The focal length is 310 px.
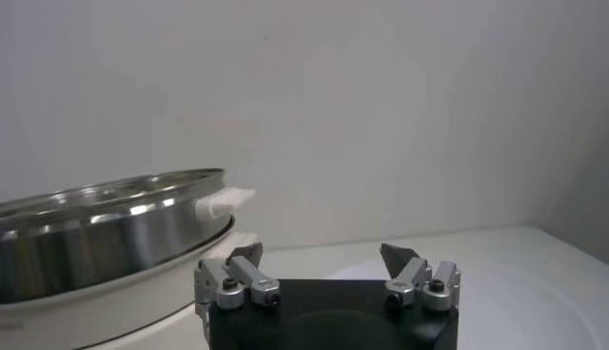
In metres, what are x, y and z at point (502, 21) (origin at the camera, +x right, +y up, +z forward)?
(0.380, 0.302, 0.602)

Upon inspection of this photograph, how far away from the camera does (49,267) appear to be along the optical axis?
264 mm

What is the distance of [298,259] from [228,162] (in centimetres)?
26.4

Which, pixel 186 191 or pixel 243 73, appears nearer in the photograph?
pixel 186 191

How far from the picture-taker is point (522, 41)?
60.4cm

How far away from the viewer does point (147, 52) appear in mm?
681

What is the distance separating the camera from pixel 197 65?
26.56 inches

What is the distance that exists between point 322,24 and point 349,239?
18.19 inches

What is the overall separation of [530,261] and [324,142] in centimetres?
42.8

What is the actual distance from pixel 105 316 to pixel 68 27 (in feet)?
2.307

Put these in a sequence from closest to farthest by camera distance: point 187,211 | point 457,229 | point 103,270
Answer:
point 103,270, point 187,211, point 457,229

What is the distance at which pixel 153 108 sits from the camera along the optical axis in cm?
70.1

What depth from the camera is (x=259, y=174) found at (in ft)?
2.298

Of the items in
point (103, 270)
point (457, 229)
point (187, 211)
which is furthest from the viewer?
point (457, 229)

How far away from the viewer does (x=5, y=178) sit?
0.771m

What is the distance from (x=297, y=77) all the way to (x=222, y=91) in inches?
6.61

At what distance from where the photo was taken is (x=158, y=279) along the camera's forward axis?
1.008 feet

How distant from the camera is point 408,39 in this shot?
2.043 ft

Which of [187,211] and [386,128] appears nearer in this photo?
[187,211]

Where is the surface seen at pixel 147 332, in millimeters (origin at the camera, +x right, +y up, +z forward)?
(-157, -153, 303)

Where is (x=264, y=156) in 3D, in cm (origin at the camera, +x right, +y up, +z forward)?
(-9.8, 4.4, 69.3)

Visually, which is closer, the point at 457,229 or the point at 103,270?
the point at 103,270

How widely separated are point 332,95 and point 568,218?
565mm
